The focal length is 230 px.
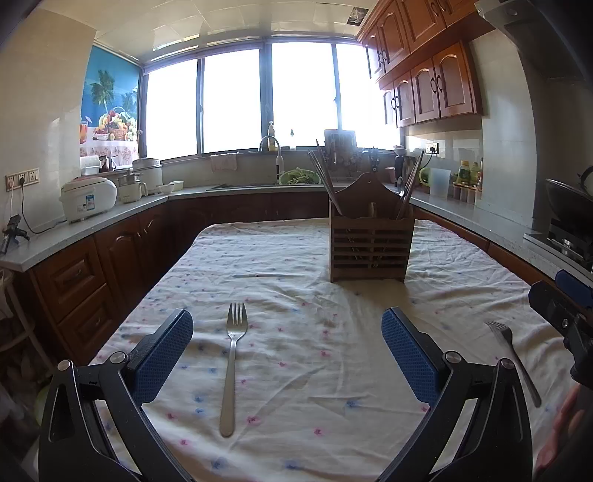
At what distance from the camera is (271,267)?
17.85 inches

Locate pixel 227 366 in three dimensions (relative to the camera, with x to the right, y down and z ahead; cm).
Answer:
(-6.2, 13.4, 21.7)

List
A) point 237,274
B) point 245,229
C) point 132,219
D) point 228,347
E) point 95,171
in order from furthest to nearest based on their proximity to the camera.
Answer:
point 95,171
point 132,219
point 245,229
point 237,274
point 228,347

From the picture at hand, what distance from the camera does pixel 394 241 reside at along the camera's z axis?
357mm

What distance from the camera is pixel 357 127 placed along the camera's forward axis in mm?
1883

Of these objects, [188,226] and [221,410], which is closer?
[221,410]

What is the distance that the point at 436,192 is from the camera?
1.012 meters

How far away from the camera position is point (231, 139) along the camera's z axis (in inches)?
77.36

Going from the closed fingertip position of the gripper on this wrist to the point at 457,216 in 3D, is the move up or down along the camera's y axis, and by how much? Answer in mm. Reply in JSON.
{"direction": "up", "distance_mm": 131}

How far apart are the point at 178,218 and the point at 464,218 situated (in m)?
1.584

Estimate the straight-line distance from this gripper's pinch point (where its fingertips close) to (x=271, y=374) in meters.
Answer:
0.130

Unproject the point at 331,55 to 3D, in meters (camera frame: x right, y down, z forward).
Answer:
(0.452, -1.841, 1.647)

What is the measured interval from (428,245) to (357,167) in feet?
4.291

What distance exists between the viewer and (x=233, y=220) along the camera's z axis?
4.717 ft

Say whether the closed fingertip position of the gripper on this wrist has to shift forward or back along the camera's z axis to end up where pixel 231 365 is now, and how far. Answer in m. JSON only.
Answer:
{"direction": "forward", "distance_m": 0.089}

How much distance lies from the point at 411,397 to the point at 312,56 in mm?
2477

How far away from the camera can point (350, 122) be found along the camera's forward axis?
1875mm

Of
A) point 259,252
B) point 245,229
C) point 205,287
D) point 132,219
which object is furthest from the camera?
point 132,219

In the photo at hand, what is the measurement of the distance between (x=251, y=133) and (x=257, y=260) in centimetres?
181.8

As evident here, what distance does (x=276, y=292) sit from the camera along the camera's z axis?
1.189ft

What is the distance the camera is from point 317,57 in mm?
1662

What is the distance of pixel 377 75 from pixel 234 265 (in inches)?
75.91

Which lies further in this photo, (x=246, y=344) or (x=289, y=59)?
(x=289, y=59)

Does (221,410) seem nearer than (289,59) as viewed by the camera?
Yes

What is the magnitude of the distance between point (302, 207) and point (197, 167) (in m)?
1.089

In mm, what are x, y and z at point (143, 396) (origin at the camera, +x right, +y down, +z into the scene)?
(-49, 52, 54)

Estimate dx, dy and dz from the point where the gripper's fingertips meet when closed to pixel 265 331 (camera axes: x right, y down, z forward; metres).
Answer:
(-0.025, 0.077, 0.147)
